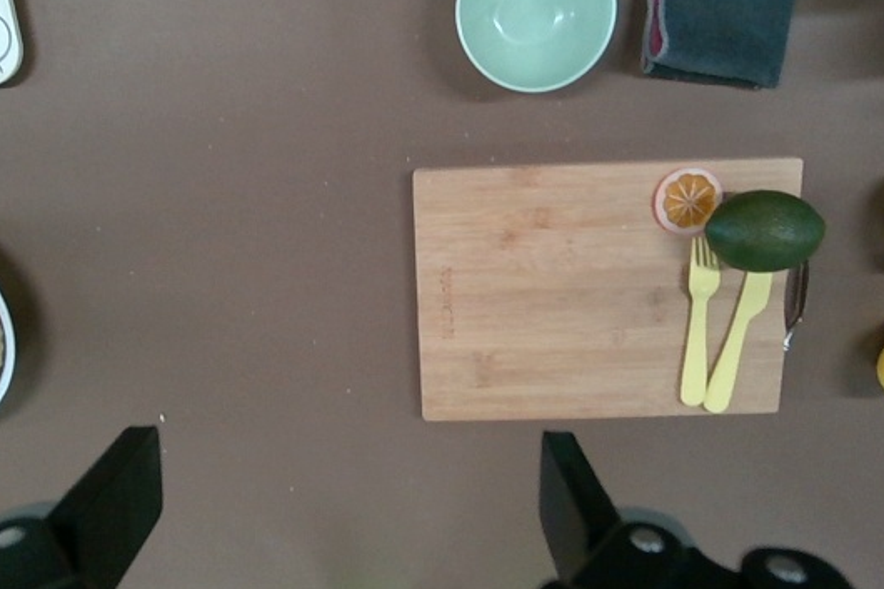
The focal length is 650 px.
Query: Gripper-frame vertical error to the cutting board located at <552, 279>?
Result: Down 4.7 cm.
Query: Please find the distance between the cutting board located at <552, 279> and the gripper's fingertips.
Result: ~43.2 cm.
